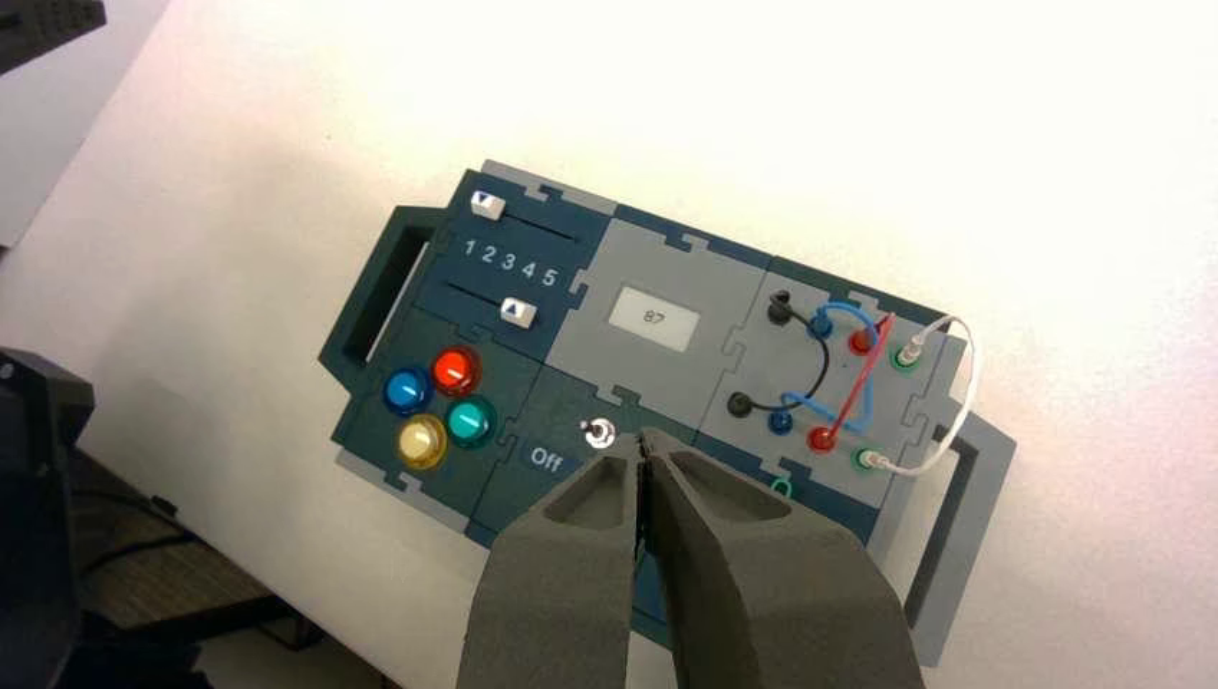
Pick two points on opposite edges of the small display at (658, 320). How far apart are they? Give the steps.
Real span ≈ 4.8 cm
Edges: (616, 303), (691, 333)
Span in pixels = √((691 - 616)² + (333 - 303)²) = 81 px
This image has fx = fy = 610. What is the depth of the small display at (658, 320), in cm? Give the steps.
Depth = focal length · real span / span in pixels = 610 · 4.8 / 81 = 36.1 cm
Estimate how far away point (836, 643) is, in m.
0.070
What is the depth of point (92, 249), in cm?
59.6
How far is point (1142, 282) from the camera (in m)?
0.391
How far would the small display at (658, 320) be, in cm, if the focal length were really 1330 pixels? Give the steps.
Depth = focal length · real span / span in pixels = 1330 · 4.8 / 81 = 78.8 cm
